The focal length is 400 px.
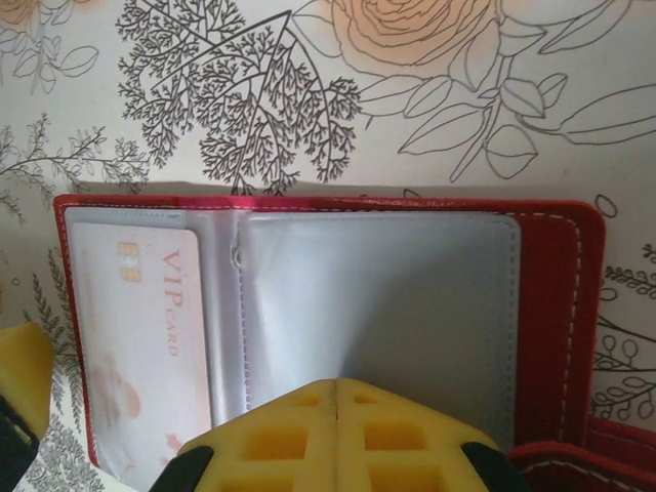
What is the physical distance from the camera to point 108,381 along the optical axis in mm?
133

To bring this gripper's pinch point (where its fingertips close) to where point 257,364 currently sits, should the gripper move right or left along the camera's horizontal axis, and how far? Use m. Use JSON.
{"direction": "left", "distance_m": 0.021}

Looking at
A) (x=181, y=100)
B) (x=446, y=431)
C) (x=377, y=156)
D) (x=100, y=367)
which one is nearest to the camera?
(x=446, y=431)

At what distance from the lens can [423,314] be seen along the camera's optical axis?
0.084 meters

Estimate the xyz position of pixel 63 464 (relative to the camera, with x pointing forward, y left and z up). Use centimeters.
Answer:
(17.8, 12.0, -9.8)

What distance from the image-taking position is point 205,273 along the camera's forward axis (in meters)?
0.105

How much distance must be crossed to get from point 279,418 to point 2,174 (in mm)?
166

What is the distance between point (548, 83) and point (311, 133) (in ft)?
0.163

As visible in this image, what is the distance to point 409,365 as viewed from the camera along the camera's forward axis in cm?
8.8

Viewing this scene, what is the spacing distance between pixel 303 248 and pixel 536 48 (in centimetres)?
6.0

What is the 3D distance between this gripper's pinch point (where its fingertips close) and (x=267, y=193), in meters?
0.053

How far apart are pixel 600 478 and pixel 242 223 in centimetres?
9.0

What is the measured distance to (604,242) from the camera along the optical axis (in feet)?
0.226

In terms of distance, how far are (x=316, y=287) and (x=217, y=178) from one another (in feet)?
0.139

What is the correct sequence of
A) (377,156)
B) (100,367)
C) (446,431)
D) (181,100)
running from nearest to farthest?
(446,431) < (377,156) < (181,100) < (100,367)

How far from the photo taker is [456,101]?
79mm

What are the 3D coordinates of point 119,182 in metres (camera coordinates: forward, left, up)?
(0.129, 0.069, 0.020)

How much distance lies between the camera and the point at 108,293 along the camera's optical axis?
0.124 m

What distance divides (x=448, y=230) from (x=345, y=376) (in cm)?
4.3

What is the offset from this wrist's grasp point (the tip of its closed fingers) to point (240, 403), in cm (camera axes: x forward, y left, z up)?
(1.6, 2.6, -0.8)

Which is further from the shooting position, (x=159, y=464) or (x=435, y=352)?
(x=159, y=464)

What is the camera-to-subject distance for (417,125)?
83 millimetres

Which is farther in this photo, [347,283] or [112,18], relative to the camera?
[112,18]

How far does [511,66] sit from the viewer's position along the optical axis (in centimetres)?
7.3

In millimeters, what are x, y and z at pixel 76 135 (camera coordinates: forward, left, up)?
(136, 87, 38)

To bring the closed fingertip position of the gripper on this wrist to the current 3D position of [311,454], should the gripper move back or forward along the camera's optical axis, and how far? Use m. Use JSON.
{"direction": "back", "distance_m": 0.032}
